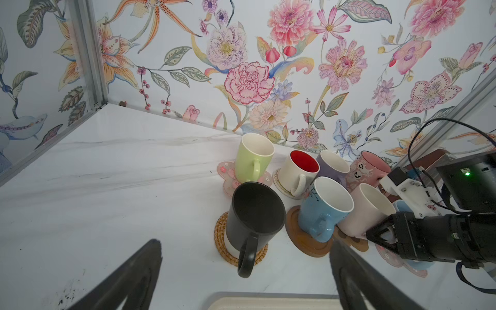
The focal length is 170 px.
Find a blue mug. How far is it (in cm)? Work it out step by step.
Location: (328, 211)
Endpoints: (305, 231), (341, 185)
Span in pixels = √((341 − 305)² + (231 − 185)²) = 58 px
True span ≈ 11.8 cm
Depth = focal length × true span ÷ span in pixels = 170 × 11.8 ÷ 58 = 34.6 cm
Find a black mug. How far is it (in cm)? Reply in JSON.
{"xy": [260, 212], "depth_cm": 31.7}
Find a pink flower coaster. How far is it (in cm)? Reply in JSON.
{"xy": [226, 166], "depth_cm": 47.3}
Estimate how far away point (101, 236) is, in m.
0.27
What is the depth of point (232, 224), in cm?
25.9
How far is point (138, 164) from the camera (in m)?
0.39
